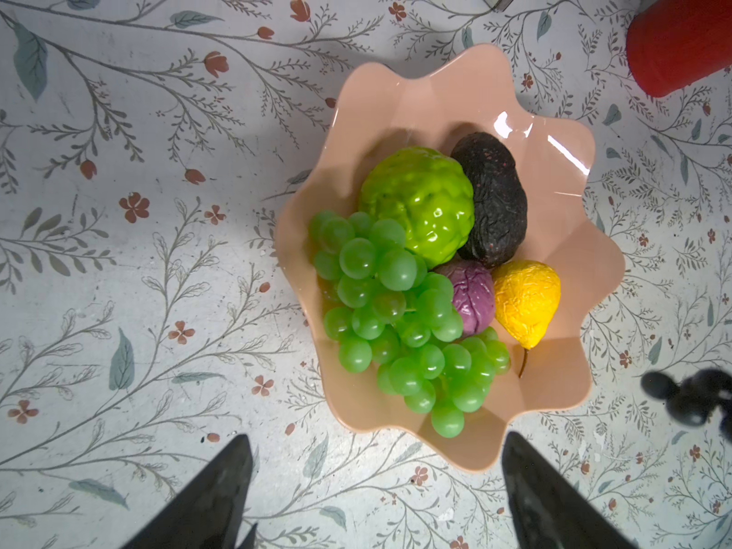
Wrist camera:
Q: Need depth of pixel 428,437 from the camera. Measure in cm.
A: 19.1 centimeters
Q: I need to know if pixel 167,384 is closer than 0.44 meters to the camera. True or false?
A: true
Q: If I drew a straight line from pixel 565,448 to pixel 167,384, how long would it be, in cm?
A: 35.3 centimeters
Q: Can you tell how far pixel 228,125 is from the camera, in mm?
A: 215 millimeters
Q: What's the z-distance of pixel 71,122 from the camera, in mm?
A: 190 millimeters
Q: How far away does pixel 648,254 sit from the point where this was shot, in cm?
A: 34.0 centimeters
